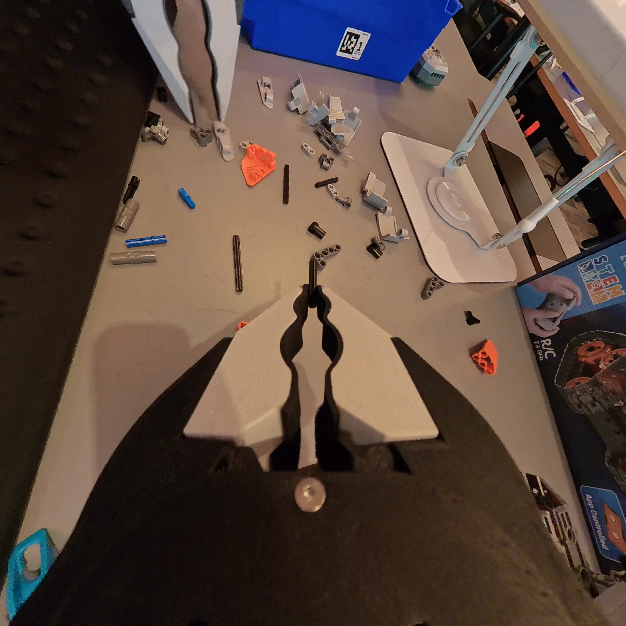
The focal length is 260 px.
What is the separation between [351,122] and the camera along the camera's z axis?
0.316m

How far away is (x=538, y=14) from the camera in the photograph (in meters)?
0.220

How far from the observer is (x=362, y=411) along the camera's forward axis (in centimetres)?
6.9

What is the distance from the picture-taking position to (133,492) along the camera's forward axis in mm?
53

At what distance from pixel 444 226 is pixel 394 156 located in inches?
4.38

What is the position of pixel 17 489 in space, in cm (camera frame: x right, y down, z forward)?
(-12.6, 7.5, 11.1)

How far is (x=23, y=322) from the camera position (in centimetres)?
12.4

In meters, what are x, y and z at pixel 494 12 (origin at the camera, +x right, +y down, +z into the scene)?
(1.280, -2.120, 1.856)

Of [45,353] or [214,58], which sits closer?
[45,353]

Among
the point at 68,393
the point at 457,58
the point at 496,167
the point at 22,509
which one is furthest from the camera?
the point at 457,58

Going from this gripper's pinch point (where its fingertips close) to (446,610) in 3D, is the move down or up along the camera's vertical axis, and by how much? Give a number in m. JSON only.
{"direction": "down", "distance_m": 0.057}

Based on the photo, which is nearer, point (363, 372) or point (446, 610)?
point (446, 610)

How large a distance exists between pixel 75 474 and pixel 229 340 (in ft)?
0.373

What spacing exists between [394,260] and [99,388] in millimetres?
257

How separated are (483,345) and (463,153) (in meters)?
0.266

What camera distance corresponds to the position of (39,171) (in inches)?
5.87

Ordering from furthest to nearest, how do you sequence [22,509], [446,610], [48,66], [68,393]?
[48,66], [68,393], [22,509], [446,610]

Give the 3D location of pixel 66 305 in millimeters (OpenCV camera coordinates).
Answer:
(-130, -4, 138)

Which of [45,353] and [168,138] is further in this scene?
[168,138]

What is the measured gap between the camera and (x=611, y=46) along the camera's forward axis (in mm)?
176

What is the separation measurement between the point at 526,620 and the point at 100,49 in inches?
13.47

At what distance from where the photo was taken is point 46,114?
0.531 ft

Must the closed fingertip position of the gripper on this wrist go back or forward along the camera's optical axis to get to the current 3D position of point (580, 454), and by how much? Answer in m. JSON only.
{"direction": "forward", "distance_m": 0.100}

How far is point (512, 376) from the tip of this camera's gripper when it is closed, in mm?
259

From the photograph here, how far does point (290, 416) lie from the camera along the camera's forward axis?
7.1cm

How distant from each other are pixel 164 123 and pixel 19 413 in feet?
0.740

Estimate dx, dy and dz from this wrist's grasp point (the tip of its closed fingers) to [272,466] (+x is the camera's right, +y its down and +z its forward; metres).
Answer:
(-0.025, 0.109, 0.009)
